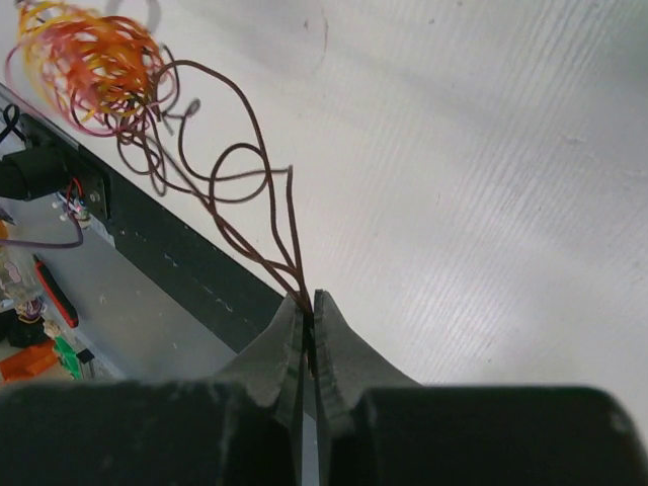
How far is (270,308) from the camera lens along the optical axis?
44.1 cm

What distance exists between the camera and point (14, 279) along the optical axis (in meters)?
0.821

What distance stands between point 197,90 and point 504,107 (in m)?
0.249

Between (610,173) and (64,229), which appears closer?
(610,173)

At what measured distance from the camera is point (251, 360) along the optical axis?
0.085m

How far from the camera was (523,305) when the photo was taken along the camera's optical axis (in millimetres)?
284

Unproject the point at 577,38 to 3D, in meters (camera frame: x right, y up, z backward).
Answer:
(0.121, 0.098, -0.211)

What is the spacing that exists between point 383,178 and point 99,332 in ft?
2.277

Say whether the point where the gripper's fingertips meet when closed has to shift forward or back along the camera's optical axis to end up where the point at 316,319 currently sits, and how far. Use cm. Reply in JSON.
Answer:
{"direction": "back", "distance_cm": 3.7}

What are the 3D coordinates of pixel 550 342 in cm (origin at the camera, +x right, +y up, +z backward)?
(14.6, -6.5, -28.6)

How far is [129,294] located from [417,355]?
0.460 m

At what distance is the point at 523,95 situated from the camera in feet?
0.766

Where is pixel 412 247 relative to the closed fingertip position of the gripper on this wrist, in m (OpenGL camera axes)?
(0.069, 0.015, -0.165)

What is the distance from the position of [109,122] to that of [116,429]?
51.3 centimetres

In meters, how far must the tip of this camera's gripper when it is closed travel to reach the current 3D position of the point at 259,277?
0.287

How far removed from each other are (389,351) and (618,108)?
0.785ft

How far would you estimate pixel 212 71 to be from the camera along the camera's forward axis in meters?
0.350

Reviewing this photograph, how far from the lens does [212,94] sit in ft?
1.185

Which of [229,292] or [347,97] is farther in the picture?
[229,292]

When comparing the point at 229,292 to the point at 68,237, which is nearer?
the point at 229,292

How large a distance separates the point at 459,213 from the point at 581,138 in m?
0.080

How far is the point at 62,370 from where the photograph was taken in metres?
2.611

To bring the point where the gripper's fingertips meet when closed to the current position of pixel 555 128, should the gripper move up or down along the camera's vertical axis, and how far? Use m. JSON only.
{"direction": "up", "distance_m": 0.078}

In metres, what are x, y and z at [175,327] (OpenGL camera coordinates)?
(-0.204, -0.115, -0.586)

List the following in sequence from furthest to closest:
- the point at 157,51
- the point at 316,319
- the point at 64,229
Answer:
1. the point at 64,229
2. the point at 157,51
3. the point at 316,319

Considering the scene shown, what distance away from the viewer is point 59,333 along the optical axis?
957 millimetres

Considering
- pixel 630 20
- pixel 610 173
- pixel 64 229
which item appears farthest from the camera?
pixel 64 229
